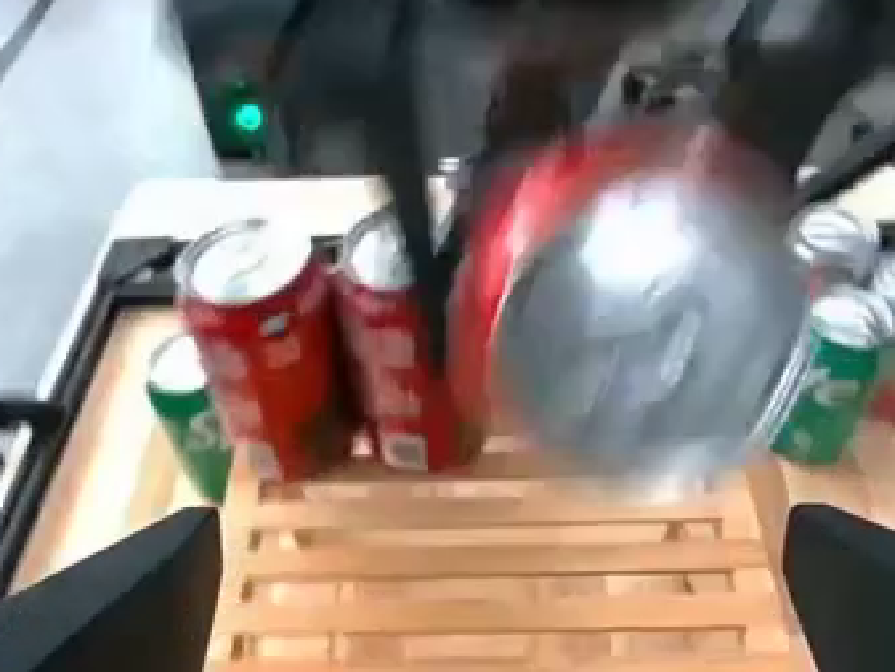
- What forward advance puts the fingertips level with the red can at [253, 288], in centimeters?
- 24.2 centimetres
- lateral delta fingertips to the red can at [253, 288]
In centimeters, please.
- Left 8.3 centimetres
